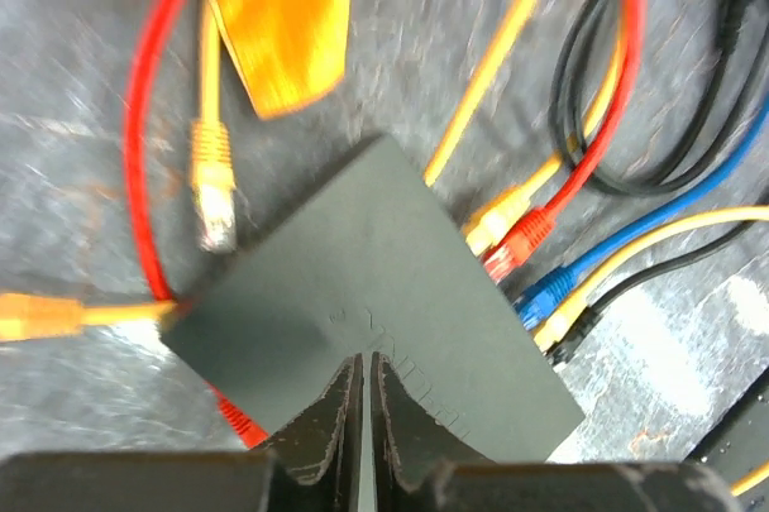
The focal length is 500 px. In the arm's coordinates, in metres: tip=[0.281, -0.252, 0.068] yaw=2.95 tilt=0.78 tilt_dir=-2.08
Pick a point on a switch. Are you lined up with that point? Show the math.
Switch: at (377, 298)
Going straight down, the gripper lands at: (339, 342)
Error right in the image ≈ 0.014 m
Error up in the image ≈ 0.015 m
Image right, in the arm's axes = (cos(yaw), sin(yaw)) = (cos(2.95), sin(2.95)) = (-0.982, 0.190)
Image up, in the arm's axes = (-sin(yaw), cos(yaw)) = (-0.190, -0.982)
Move = error right × image right + error up × image up = 0.014 × (-0.982, 0.190) + 0.015 × (-0.190, -0.982) = (-0.017, -0.012) m
Goal = tip + move = (0.281, -0.252) + (-0.017, -0.012) = (0.264, -0.264) m
Length of the move = √((-0.017)² + (-0.012)²) = 0.021 m
Lined up (within 0.02 m)? 0.021 ≥ 0.02, so no
